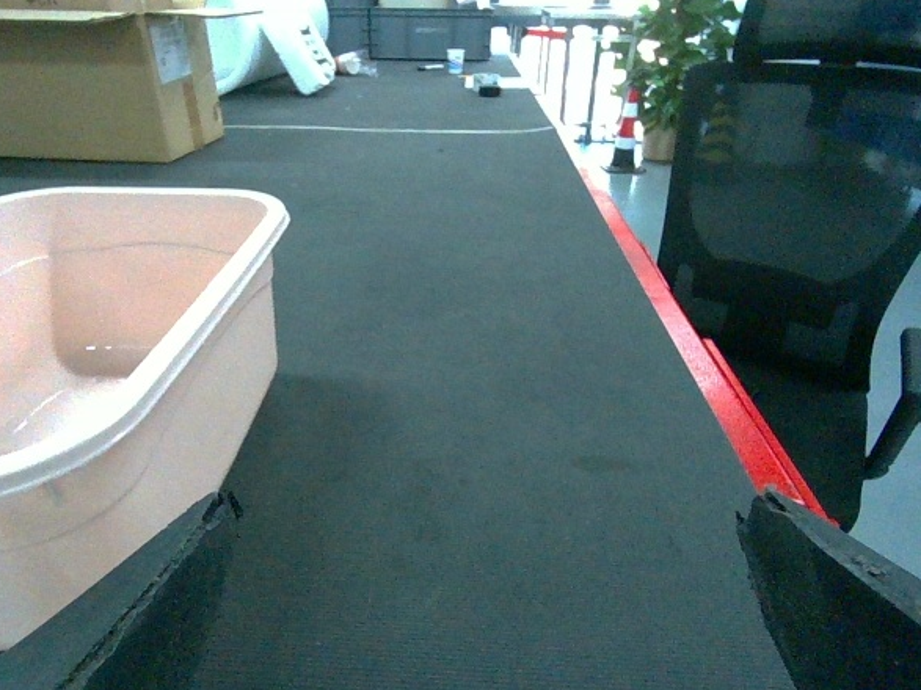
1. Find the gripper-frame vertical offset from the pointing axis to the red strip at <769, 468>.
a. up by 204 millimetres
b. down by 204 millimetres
b. down by 204 millimetres
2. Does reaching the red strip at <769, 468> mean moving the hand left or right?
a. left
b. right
b. right
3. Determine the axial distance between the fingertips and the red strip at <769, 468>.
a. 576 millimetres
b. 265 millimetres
b. 265 millimetres
